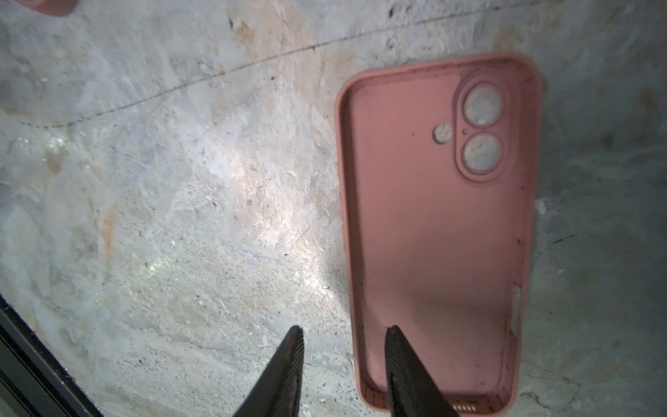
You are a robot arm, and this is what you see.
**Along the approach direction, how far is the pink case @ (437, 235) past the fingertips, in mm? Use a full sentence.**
To be level with the pink case @ (437, 235), the gripper must still advance 28 millimetres.

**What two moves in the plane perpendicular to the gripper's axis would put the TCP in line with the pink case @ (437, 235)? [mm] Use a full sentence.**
To line the gripper up with the pink case @ (437, 235) in its own frame, it should move 44 millimetres right and 28 millimetres up.

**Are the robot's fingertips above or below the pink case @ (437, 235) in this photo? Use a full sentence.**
In the photo, the robot's fingertips are below the pink case @ (437, 235).

